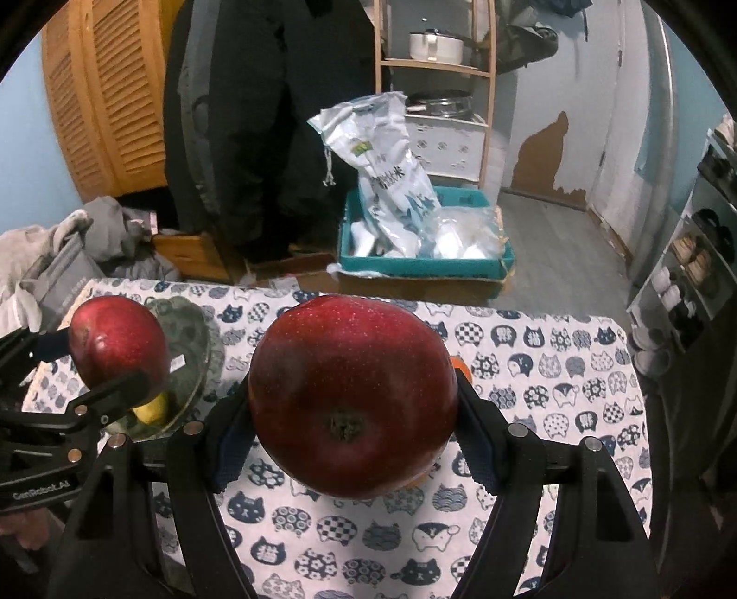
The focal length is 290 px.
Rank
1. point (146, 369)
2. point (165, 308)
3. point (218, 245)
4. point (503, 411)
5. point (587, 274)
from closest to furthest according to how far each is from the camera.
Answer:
point (146, 369) → point (503, 411) → point (165, 308) → point (218, 245) → point (587, 274)

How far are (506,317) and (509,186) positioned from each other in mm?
1411

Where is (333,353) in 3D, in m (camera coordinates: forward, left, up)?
(0.076, 0.009, -0.015)

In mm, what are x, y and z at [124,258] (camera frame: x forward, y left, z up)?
(703, 827, 140)

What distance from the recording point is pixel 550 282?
981 millimetres

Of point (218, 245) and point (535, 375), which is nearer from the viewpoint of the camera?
point (535, 375)

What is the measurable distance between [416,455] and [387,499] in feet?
0.81

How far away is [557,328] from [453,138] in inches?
20.12

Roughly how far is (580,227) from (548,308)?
796 millimetres

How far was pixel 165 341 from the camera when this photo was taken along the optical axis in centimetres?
13.6

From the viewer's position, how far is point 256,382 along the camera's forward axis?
0.08m

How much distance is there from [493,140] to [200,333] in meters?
1.09

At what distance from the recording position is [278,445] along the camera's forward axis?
0.246 feet

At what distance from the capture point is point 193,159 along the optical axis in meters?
0.51

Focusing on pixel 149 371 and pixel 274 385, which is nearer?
pixel 274 385

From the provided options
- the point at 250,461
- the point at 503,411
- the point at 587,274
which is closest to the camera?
the point at 250,461

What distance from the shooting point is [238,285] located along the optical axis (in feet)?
3.17

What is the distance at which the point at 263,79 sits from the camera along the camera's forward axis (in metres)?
0.41

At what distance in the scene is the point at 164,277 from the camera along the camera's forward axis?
86.2cm

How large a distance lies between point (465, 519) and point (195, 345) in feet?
1.42

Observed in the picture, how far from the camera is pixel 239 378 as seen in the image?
32.7 centimetres

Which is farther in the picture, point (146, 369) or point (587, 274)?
point (587, 274)

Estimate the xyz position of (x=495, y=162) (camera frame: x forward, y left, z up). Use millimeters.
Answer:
(941, -497, 527)
